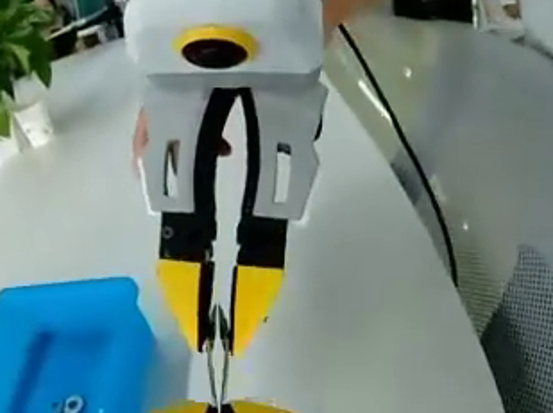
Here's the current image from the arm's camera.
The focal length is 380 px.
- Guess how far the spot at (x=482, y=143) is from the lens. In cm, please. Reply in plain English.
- Roughly 29.7 cm from the viewpoint.
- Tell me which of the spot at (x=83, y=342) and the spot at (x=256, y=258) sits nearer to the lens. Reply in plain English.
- The spot at (x=256, y=258), I think.
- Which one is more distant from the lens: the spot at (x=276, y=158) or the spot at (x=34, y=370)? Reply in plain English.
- The spot at (x=34, y=370) is further.
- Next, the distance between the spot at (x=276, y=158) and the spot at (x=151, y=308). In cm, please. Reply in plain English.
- About 17.1 cm.
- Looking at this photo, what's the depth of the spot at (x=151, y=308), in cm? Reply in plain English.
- 26.8 cm.
